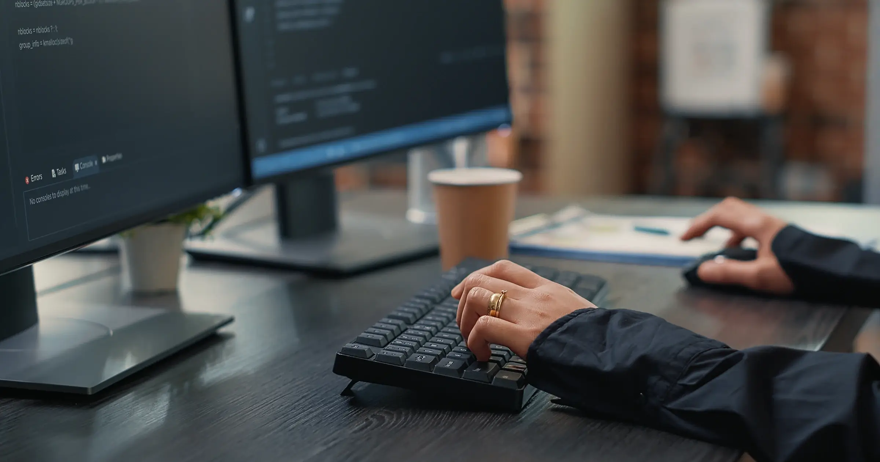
- How far into the scene is the computer mouse @ 712,256, counting from the camera in m? Digits only.
= 1.47
- Can you see whether the monitor stand @ 317,234 or the brown paper coffee cup @ 473,212 is farther from the camera?
= monitor stand
- Can I get the width of the brown paper coffee cup @ 473,212 in m? Digits only.
= 0.08
